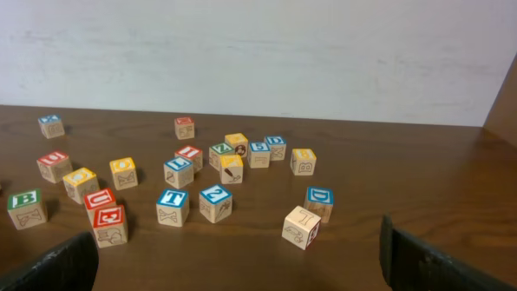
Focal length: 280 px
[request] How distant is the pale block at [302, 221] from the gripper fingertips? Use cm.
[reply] 22.6 cm
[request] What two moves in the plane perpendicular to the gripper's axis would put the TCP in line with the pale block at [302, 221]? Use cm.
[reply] right: 7.0 cm; down: 12.2 cm
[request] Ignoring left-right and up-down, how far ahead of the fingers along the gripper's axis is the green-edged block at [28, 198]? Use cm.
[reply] 19.2 cm
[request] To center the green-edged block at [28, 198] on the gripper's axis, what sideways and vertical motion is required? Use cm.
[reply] left: 23.7 cm; down: 10.4 cm
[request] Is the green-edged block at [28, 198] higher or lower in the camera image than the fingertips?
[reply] higher
